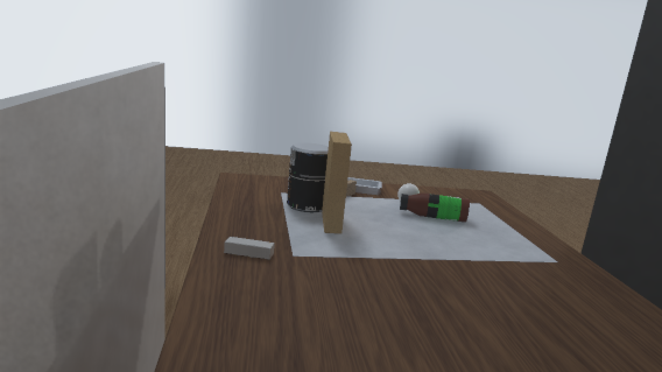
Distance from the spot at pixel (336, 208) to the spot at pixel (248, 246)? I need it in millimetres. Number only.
166
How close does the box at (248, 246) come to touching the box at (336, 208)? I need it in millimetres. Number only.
120
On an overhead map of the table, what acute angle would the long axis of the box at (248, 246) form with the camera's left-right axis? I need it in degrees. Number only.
9
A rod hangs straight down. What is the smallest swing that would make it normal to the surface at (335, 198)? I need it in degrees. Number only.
90
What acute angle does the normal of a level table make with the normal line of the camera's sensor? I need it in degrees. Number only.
75
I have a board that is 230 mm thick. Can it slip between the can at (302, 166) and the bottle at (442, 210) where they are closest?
no
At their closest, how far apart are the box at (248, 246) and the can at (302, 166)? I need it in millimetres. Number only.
192
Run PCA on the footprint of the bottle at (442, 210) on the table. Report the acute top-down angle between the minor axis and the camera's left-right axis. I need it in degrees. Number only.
83
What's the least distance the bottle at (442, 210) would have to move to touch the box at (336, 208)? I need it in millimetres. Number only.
118
